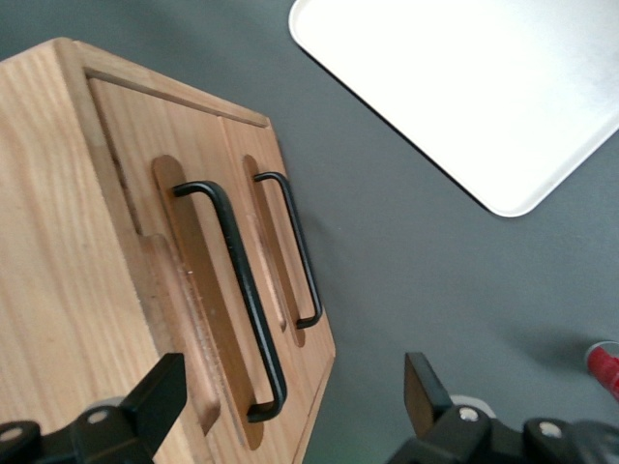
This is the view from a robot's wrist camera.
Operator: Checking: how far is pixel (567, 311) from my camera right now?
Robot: 46.5 cm.
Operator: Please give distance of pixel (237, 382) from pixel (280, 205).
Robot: 21.8 cm.
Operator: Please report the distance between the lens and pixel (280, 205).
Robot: 42.8 cm.
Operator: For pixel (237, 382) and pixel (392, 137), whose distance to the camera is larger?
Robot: Pixel (392, 137).
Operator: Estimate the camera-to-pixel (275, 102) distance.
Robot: 49.2 cm.
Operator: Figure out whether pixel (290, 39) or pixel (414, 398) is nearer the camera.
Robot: Pixel (414, 398).
